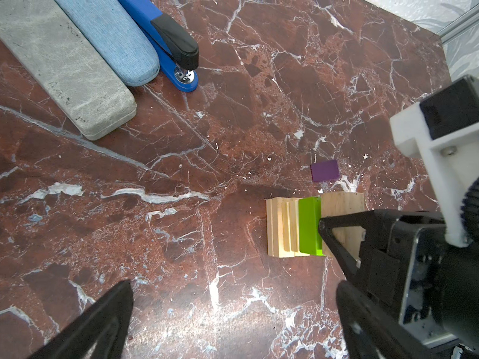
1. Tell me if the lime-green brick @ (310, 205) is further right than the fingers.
Yes.
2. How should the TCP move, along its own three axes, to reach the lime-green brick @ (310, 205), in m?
Move the gripper 0.089m right, 0.043m down and 0.135m forward.
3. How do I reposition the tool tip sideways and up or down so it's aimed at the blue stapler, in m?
Move the gripper 0.068m left and 0.111m up.
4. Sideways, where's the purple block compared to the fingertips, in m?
Close to 0.156m right.
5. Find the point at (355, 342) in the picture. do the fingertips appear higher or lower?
The fingertips are higher in the picture.
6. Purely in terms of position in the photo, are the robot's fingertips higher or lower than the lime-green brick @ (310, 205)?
The robot's fingertips are lower in the photo.
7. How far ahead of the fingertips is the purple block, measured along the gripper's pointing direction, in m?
0.255m ahead.
